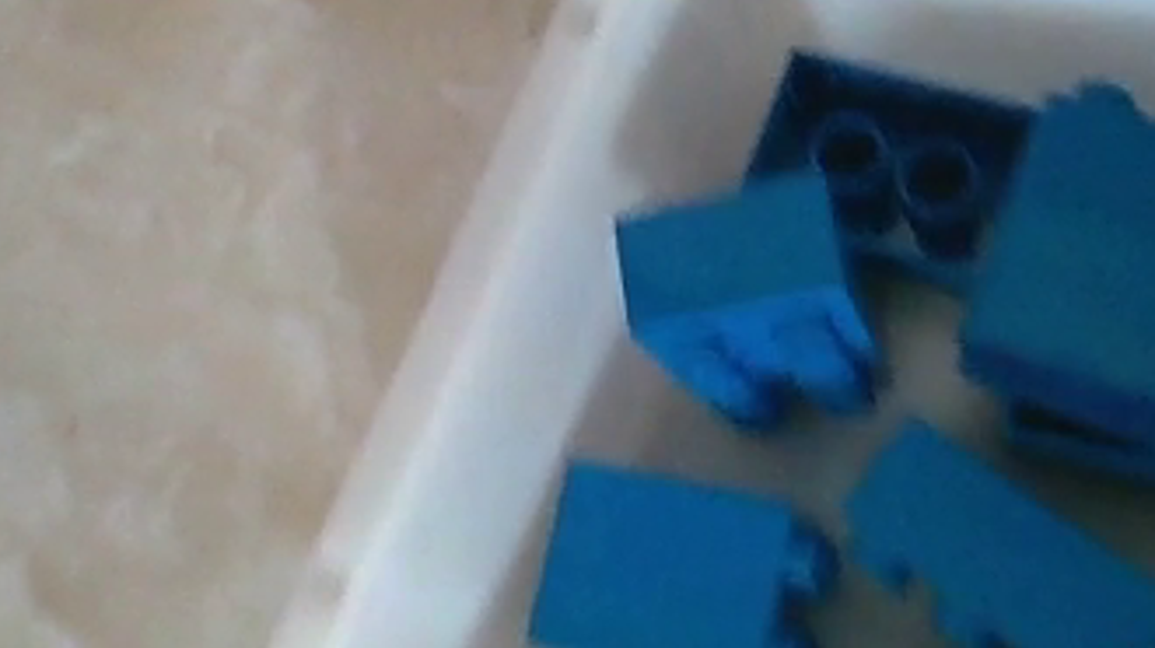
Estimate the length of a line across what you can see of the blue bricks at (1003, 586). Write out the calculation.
True span ≈ 2.4 cm
Edges: (959, 646), (1057, 515)
Span in the image = √((1057 − 959)² + (646 − 515)²) = 164 px
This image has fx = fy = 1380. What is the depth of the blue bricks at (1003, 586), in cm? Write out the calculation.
Depth = focal length × true span / span in the image = 1380 × 2.4 / 164 = 20.2 cm
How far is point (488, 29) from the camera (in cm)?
30.1
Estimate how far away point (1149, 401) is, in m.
0.183
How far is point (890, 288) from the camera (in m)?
0.244
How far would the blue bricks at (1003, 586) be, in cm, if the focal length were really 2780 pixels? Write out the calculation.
Depth = focal length × true span / span in the image = 2780 × 2.4 / 164 = 40.7 cm
